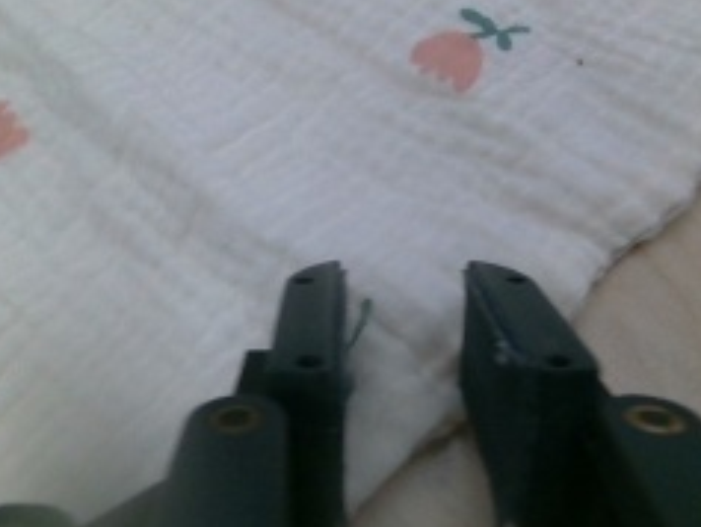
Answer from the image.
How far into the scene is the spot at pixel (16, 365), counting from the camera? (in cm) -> Maybe 10.6 cm.
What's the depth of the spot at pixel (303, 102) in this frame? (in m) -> 0.133 m from the camera.
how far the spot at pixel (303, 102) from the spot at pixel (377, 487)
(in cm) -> Roughly 7.7 cm in a straight line.
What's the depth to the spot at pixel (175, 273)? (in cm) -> Maybe 11.1 cm.
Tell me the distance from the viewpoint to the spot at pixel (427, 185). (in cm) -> Roughly 11.4 cm.
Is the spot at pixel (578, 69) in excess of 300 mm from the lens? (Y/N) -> N.
